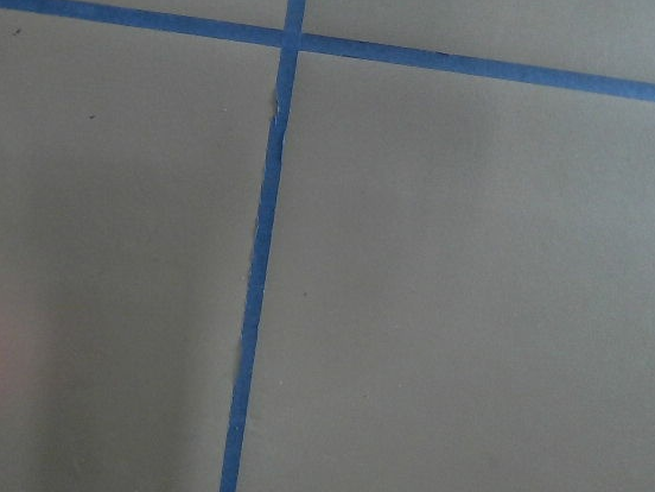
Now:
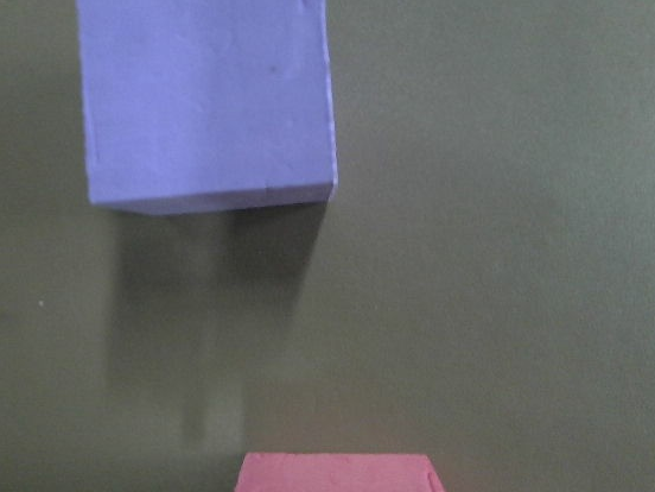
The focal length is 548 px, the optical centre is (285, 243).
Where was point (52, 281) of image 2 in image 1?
out of view
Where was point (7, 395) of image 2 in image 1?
out of view
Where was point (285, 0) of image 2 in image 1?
out of view
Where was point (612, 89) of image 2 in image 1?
[36, 84]
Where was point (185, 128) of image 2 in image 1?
out of view
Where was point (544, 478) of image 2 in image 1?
[22, 310]
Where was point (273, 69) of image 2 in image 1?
out of view
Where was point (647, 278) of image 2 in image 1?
[66, 192]
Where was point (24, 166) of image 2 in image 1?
out of view
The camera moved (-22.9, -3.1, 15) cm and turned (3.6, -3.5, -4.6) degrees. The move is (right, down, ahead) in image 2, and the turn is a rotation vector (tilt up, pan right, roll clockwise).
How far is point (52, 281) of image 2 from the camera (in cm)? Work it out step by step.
Match in image 1: out of view, so can't triangulate
Estimated depth ≈ 19.6 cm
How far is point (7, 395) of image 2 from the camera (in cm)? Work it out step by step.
Match in image 1: out of view, so can't triangulate
Estimated depth ≈ 19.7 cm
